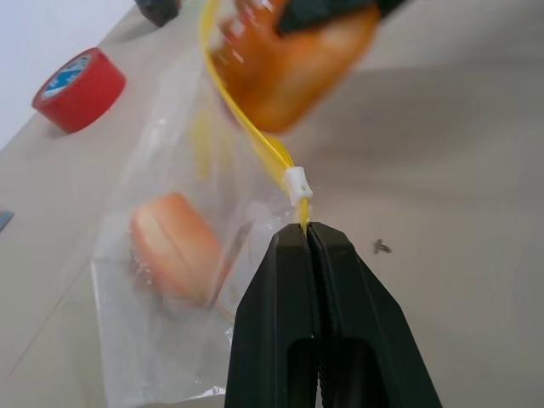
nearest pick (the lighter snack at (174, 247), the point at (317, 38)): The point at (317, 38).
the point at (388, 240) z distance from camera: 15.2 centimetres.
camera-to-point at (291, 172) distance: 11.3 centimetres.
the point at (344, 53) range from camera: 12.0 centimetres.
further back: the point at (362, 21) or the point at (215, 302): The point at (215, 302).
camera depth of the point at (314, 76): 12.4 centimetres.
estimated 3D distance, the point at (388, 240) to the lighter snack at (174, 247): 11.2 centimetres.
